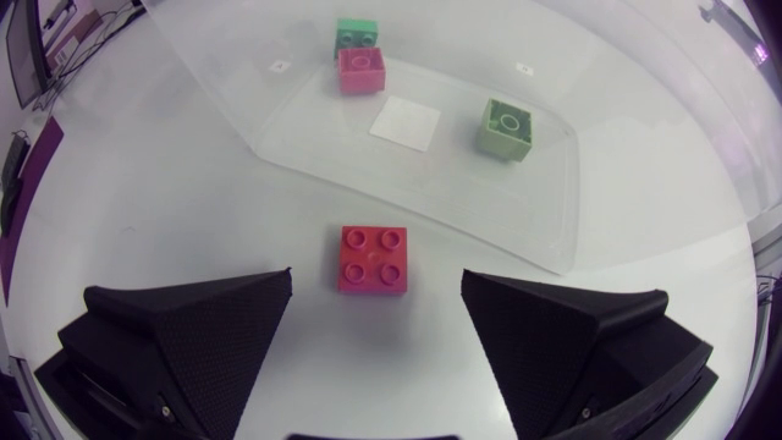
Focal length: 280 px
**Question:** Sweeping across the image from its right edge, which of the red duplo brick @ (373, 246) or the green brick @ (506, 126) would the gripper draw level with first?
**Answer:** the green brick

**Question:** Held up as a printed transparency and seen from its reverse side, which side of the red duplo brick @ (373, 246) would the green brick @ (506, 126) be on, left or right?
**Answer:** left

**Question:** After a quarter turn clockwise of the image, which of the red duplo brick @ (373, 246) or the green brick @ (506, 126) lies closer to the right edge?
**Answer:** the green brick

